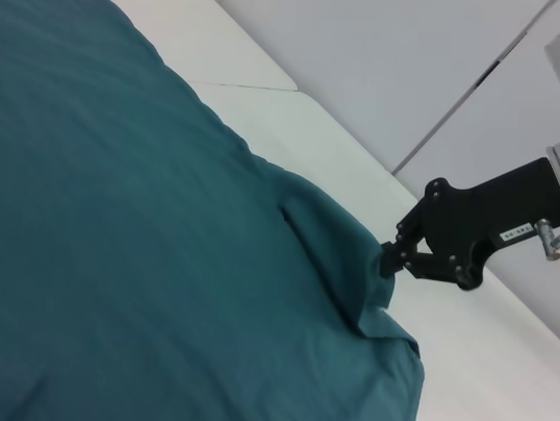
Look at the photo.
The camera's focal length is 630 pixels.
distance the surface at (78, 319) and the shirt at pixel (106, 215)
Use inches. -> Approximately 4 in
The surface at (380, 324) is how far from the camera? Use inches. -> Approximately 20 in
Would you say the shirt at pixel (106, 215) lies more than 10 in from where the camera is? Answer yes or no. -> Yes
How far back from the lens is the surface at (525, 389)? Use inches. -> Approximately 24 in
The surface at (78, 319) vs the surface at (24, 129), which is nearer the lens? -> The surface at (78, 319)
